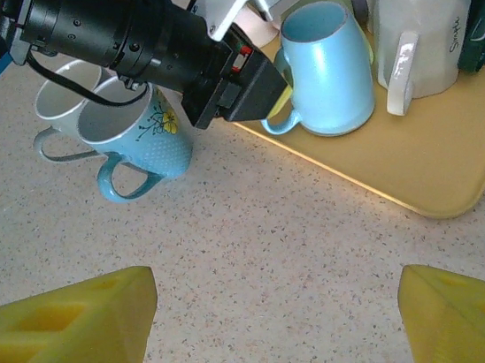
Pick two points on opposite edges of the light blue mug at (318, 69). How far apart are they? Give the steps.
Real size ≈ 11.9 cm
Opposite edges: (317, 134), (321, 0)
Size in the image = sqrt((321 - 317)^2 + (134 - 0)^2) = 134 px
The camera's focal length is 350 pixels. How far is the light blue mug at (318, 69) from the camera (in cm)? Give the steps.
Depth = focal length * real size / size in the image = 350 * 11.9 / 134 = 31.1 cm
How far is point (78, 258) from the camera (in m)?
0.372
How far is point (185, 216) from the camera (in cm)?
35.8
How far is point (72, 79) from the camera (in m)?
0.391
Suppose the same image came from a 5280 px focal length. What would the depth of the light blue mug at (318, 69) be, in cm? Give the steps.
Depth = focal length * real size / size in the image = 5280 * 11.9 / 134 = 468.9 cm
